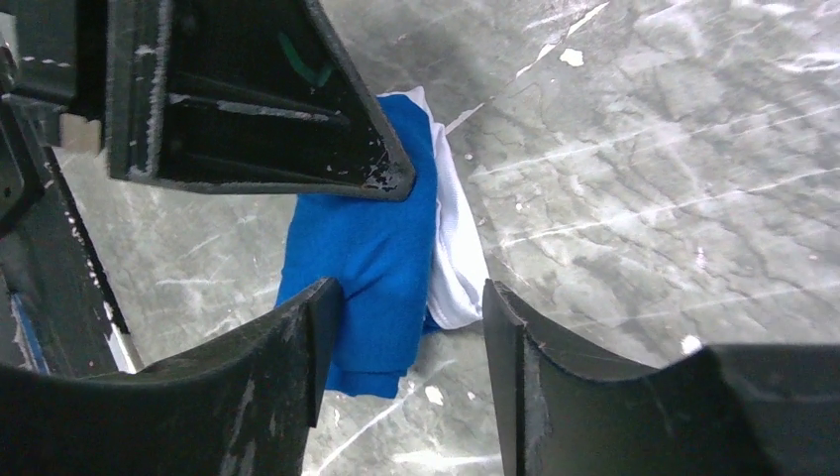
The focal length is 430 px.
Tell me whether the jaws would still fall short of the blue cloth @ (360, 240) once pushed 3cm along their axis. no
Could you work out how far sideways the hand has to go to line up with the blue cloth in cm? left 1.8
